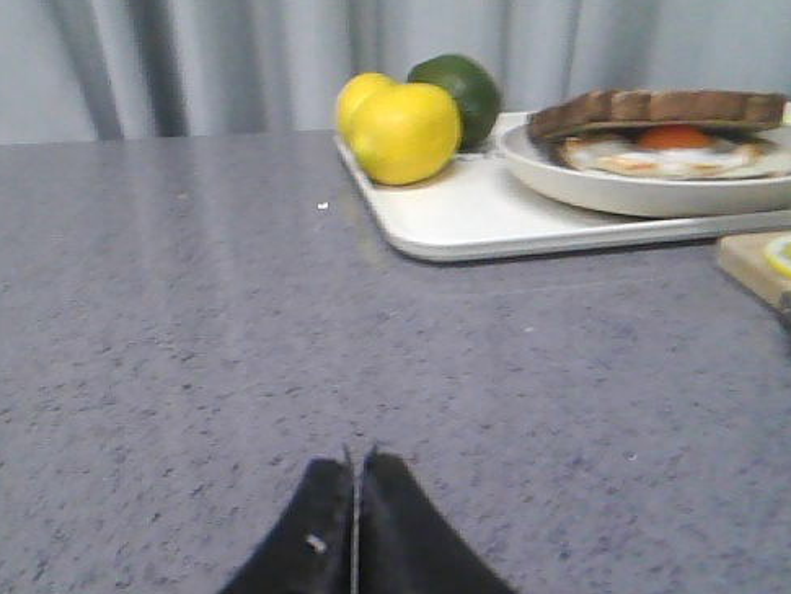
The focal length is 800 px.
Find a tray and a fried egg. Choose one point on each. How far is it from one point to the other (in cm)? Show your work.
Tray: pixel (472, 212), depth ≈ 48.3 cm
Fried egg: pixel (667, 150), depth ≈ 48.1 cm
Offset across the image ≈ 12.2 cm
Depth offset = 48.3 - 48.1 = 0.2 cm
Total distance = √(offset across the image² + depth offset²) = √(12.2² + 0.2²) = 12.2 cm
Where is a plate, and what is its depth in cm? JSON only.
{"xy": [584, 188], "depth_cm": 43.9}
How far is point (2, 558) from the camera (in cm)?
23.7
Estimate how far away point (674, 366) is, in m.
0.318
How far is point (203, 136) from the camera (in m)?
0.684
